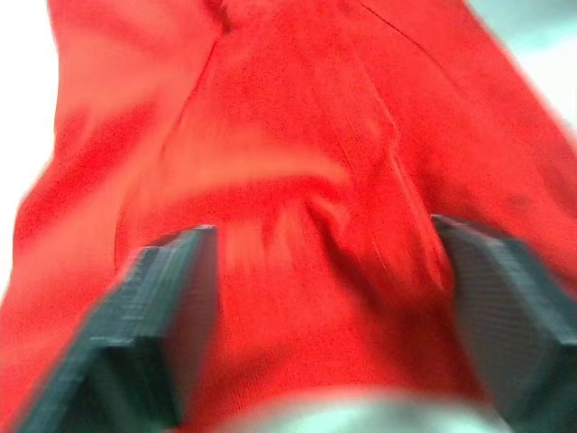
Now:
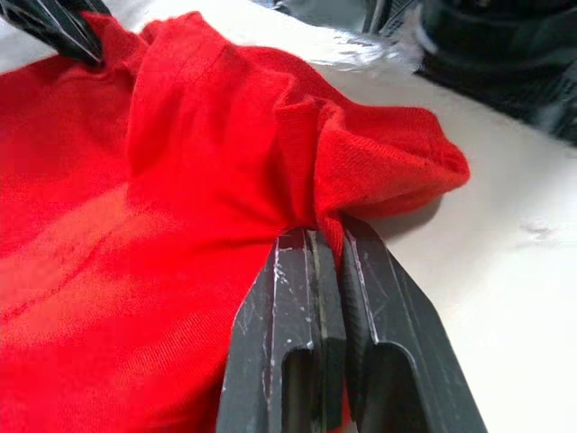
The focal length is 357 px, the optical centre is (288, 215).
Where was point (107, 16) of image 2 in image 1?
out of view
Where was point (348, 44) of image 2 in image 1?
out of view
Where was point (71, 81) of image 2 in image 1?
out of view
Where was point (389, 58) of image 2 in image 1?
out of view
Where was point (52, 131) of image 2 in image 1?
out of view
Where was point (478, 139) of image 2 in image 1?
out of view
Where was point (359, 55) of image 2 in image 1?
out of view
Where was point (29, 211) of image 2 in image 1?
out of view
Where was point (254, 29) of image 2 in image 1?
out of view
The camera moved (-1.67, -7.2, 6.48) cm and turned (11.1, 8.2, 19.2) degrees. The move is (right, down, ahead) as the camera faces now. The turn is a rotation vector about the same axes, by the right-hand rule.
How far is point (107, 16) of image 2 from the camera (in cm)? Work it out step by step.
In image 1: out of view, so can't triangulate
Estimated depth ≈ 14.8 cm
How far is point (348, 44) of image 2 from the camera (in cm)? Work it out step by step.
In image 1: out of view, so can't triangulate
Estimated depth ≈ 15.0 cm
